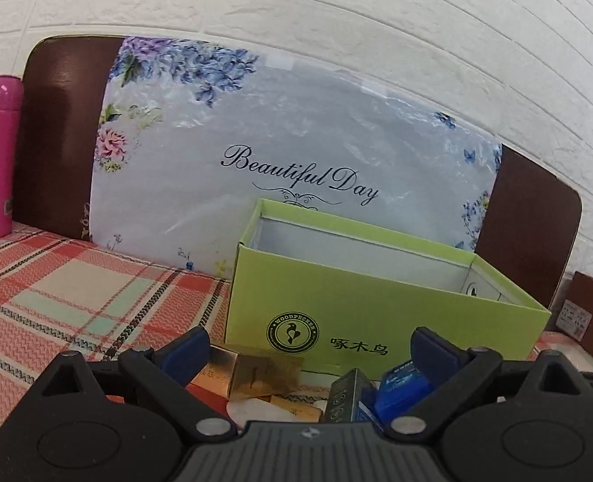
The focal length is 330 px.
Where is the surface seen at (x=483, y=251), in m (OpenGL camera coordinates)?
(0.251, -0.013, -0.396)

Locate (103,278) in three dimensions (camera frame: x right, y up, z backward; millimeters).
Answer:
(-190, -35, -284)

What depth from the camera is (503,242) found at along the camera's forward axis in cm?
39.4

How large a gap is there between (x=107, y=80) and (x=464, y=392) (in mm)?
417

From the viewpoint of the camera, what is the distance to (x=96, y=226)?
14.05 inches

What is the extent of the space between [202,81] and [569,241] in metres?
0.581

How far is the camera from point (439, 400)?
0.220 feet

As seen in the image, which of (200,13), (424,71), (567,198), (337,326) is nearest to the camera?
(337,326)

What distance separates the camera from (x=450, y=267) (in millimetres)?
383

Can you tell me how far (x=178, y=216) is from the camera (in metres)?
0.361

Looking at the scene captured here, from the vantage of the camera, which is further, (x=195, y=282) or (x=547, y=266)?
(x=547, y=266)

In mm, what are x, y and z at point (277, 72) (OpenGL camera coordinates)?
(-22, 181, -323)

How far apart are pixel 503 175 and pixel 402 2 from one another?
26.3 cm

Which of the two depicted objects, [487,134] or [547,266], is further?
[547,266]

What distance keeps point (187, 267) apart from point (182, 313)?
0.119 m

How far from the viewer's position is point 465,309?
0.734ft

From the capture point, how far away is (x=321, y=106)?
335mm

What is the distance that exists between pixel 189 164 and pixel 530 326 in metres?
0.380

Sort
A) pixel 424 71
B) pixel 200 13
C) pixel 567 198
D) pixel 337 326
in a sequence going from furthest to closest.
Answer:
pixel 567 198 → pixel 424 71 → pixel 200 13 → pixel 337 326

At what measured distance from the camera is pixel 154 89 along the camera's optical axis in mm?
315

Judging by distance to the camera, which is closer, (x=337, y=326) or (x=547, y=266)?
(x=337, y=326)

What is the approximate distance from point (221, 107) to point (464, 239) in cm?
33.3

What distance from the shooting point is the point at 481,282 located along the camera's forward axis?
1.161ft
